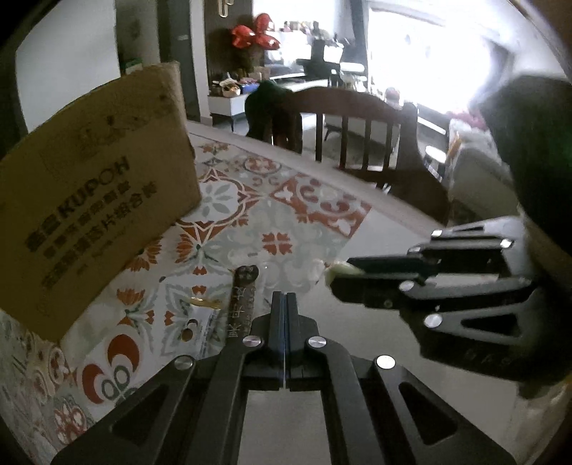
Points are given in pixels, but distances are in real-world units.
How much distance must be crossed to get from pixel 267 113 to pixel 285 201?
247 millimetres

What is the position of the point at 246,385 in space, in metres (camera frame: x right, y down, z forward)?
(-0.014, 0.052, 0.067)

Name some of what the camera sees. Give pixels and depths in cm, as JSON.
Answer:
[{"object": "dark snack bar", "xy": [241, 304], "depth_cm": 15.2}]

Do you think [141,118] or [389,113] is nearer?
[141,118]

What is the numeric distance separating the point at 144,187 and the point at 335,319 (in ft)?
0.60

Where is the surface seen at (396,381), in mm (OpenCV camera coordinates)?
(37, 46, 55)

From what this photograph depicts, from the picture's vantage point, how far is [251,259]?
0.596 feet

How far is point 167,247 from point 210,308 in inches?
3.21

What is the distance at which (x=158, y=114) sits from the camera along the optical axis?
0.12m

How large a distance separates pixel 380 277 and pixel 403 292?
0.02 metres

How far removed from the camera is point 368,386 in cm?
6.2

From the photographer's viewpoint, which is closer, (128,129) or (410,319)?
(410,319)

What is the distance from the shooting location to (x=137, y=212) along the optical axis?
0.513 ft

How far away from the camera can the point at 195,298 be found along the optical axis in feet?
0.51

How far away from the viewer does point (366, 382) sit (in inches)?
2.47

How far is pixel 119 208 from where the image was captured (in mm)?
138

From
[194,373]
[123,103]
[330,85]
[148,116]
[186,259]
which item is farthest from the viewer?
[330,85]

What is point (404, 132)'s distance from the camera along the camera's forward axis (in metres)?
0.42
